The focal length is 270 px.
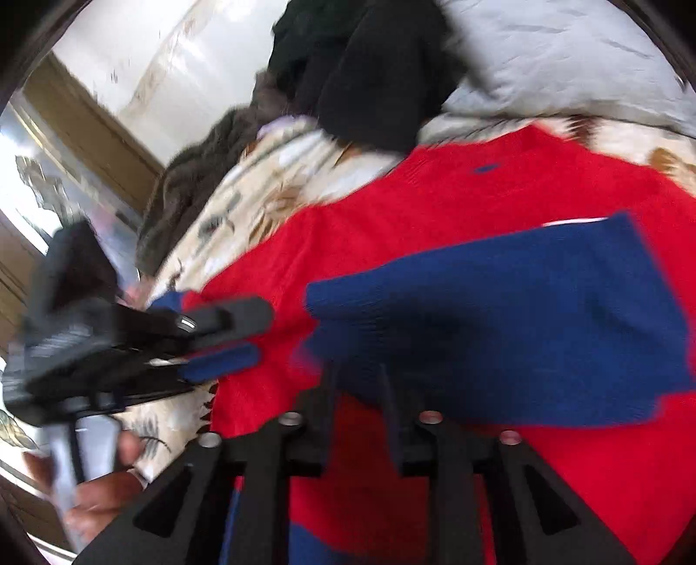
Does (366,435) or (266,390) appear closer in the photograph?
(366,435)

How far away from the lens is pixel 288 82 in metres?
0.34

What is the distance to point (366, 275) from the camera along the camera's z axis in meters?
0.16

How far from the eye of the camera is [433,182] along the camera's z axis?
196mm

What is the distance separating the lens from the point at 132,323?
71 millimetres

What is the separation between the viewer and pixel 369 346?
5.98 inches

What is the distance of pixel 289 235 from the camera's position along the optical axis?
246 millimetres

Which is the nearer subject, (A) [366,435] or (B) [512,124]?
(A) [366,435]

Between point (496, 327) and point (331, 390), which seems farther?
point (496, 327)

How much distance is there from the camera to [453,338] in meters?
0.13

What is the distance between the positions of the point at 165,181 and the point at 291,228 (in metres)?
0.51

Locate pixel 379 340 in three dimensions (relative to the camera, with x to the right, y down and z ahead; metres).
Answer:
(0.015, 0.025, 0.150)

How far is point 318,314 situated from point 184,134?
1.15 m

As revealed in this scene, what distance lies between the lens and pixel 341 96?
0.877ft

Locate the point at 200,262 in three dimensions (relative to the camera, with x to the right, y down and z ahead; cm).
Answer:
(-24.5, -5.5, 37.6)

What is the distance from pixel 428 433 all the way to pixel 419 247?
0.13 m

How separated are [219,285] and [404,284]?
0.22 m

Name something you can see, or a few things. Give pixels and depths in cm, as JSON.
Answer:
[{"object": "sleeve", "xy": [522, 313], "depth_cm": 11.3}]
